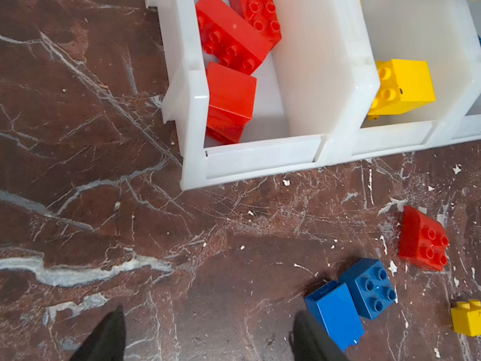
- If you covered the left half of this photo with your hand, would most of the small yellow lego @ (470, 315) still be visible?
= yes
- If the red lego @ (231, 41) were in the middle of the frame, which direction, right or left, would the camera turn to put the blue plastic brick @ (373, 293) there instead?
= right
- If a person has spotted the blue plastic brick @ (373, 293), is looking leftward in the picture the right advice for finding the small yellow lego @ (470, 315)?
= no
